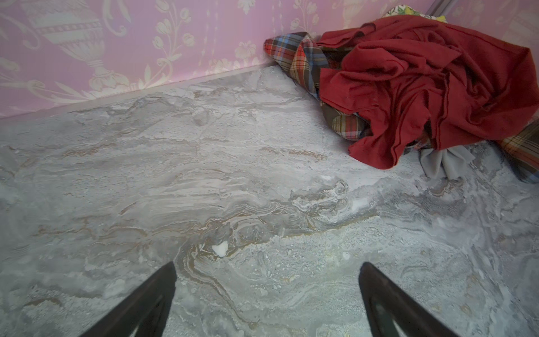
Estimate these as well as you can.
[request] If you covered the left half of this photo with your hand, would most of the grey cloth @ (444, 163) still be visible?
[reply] yes
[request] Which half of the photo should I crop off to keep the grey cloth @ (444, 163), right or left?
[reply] left
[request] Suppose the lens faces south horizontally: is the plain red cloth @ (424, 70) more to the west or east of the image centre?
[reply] west
